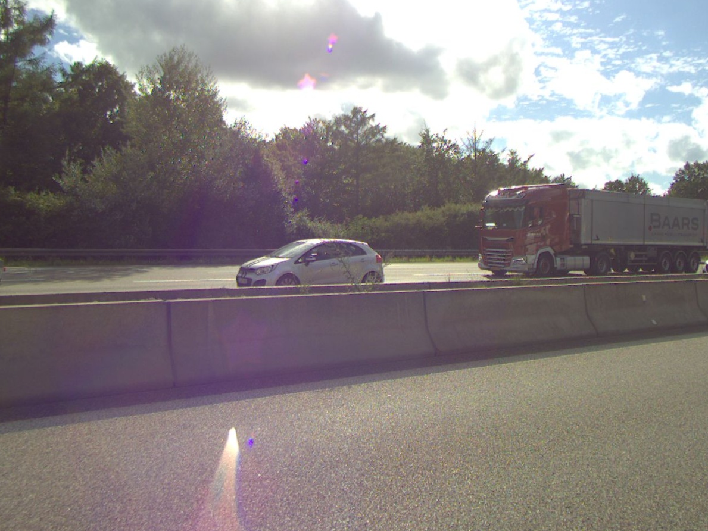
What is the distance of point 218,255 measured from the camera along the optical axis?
31.6 meters

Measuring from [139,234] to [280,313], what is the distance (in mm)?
28669

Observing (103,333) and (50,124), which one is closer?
(103,333)

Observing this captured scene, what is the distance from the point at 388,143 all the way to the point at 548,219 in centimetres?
3939

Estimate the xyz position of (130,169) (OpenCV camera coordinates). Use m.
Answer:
(-13.02, -5.36, 32.73)

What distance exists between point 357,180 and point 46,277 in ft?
163

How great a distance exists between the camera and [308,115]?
72.8 m

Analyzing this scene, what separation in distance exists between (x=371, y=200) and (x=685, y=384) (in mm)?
59860

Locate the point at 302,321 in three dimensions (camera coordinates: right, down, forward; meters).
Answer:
(-0.60, 0.62, 6.79)

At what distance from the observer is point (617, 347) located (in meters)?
8.56

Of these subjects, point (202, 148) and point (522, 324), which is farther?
point (202, 148)

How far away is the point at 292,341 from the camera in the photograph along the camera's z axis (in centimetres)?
671

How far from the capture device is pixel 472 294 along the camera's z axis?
28.1 ft

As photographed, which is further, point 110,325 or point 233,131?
point 233,131

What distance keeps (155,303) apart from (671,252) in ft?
103

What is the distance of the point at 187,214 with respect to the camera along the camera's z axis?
35045 mm

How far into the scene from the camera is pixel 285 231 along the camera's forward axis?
1523 inches

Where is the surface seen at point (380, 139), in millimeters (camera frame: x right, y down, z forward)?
(2751, -13134, 63445)

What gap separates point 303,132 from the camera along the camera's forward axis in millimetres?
71907

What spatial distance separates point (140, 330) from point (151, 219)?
2939 cm

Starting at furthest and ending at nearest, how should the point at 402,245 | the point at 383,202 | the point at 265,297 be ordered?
the point at 383,202, the point at 402,245, the point at 265,297

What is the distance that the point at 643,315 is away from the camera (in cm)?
1083

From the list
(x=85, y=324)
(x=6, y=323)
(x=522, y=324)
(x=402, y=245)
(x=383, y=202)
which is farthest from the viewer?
(x=383, y=202)
